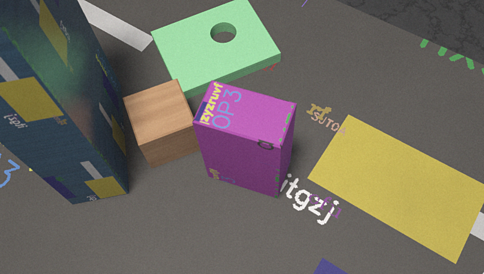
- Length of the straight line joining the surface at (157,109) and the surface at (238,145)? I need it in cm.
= 6
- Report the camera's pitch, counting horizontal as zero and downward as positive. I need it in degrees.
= 63
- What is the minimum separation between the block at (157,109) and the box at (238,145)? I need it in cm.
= 1
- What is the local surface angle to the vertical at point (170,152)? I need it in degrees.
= 0
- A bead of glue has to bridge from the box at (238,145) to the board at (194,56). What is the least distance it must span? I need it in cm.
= 4
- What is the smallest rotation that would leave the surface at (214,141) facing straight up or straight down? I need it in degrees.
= 90
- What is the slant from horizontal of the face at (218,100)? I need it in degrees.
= 0
